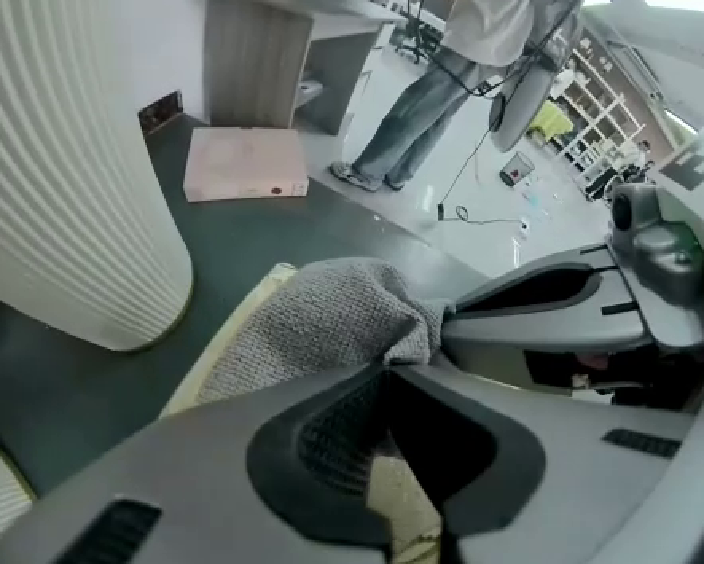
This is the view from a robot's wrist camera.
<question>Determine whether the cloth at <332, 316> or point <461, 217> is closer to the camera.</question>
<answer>The cloth at <332, 316></answer>
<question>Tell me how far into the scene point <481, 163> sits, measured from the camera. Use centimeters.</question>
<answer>About 182.3 centimeters</answer>
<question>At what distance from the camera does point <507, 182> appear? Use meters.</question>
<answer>About 1.862 meters</answer>
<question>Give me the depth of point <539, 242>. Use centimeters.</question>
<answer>About 164.5 centimeters</answer>
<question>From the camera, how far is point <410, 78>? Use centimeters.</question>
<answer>About 218.2 centimeters</answer>
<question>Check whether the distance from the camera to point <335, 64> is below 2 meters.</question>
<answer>Yep</answer>
